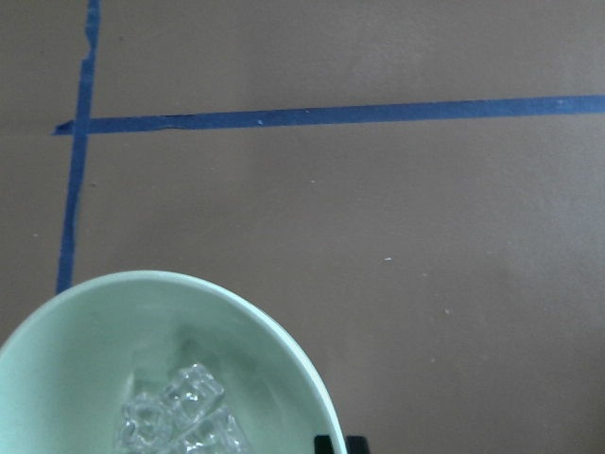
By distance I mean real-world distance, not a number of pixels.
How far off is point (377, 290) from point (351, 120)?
95 millimetres

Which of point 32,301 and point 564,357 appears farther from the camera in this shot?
point 32,301

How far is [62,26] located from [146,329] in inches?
8.16

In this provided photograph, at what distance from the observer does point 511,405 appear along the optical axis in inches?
8.41

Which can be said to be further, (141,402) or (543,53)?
(543,53)

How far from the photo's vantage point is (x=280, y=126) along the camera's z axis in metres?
0.248

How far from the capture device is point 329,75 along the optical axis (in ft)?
0.817

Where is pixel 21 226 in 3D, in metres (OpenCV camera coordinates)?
(-0.169, 0.001, 0.261)

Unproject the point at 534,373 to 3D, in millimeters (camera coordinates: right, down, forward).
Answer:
(114, 73, 215)

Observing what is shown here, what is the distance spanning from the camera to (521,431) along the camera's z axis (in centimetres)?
21.1

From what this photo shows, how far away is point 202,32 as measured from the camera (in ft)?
0.861

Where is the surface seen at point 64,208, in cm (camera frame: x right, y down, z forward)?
(-14.2, -1.0, 25.9)

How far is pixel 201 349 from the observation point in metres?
0.208

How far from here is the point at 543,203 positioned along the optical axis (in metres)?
0.225

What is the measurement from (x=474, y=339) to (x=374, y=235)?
2.83 inches

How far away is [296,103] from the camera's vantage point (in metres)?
0.249

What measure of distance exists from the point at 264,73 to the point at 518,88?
0.140 metres

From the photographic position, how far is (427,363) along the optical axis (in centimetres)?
22.1

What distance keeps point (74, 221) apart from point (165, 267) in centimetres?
6.5

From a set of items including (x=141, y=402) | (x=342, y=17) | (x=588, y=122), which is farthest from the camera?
(x=342, y=17)

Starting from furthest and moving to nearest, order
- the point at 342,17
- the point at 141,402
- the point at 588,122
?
the point at 342,17
the point at 588,122
the point at 141,402

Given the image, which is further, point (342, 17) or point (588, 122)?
point (342, 17)

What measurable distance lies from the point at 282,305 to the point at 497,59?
0.584 ft
